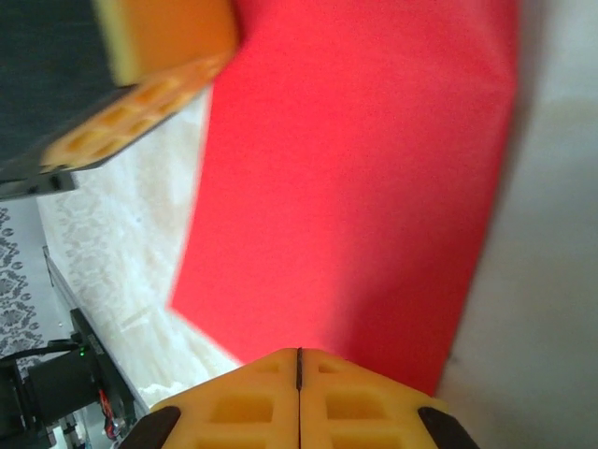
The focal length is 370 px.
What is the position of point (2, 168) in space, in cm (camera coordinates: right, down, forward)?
(-6.4, -1.3, 7.9)

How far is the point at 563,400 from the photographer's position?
6.3 centimetres

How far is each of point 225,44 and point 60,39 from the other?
1.52 inches

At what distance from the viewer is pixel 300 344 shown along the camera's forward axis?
118 millimetres

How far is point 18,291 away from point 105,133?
673mm

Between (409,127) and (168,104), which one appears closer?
(409,127)

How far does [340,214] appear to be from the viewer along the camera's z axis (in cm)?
9.2

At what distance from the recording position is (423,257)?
0.077 metres

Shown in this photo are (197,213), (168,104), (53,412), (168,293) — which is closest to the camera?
(168,104)

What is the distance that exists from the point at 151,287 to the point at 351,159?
0.581ft

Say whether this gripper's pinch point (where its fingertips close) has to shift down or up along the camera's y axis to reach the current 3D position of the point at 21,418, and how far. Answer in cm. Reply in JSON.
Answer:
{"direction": "down", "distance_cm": 14.4}

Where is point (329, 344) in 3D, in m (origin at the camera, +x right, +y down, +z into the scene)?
(0.009, 0.034, 0.107)

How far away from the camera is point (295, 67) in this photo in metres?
0.092

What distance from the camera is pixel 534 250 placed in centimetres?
6.1

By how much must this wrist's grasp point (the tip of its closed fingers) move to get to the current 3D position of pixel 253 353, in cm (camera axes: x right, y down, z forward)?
(-1.8, 1.2, 4.7)

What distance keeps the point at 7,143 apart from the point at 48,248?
64.7 centimetres

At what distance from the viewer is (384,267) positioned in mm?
86

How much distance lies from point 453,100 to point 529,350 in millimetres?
47

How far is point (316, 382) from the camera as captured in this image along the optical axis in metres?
0.072

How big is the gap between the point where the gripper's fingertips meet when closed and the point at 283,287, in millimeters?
30

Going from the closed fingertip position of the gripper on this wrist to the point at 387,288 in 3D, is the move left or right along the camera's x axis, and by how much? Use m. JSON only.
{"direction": "right", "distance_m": 0.020}

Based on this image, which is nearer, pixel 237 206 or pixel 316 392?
pixel 316 392

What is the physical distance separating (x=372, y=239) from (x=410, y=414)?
3.8 cm

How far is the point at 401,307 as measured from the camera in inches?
3.32

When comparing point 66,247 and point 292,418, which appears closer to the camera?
point 292,418

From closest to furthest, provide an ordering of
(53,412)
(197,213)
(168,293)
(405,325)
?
1. (405,325)
2. (197,213)
3. (168,293)
4. (53,412)

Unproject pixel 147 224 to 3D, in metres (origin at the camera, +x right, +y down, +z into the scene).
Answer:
(-0.084, -0.002, 0.202)
